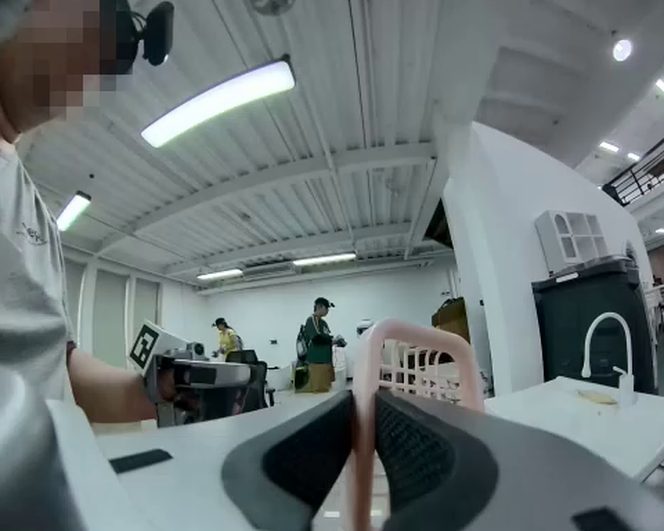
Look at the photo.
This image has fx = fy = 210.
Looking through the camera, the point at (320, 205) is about 2.88 meters away.
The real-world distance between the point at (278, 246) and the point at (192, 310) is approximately 2.87 meters.
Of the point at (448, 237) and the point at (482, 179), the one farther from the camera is the point at (448, 237).
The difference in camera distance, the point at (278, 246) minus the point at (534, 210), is 1.96 meters.
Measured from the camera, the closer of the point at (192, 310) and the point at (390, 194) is the point at (390, 194).
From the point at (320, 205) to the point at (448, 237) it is 2.18 meters.
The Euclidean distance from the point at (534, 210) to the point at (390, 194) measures 1.85 meters.
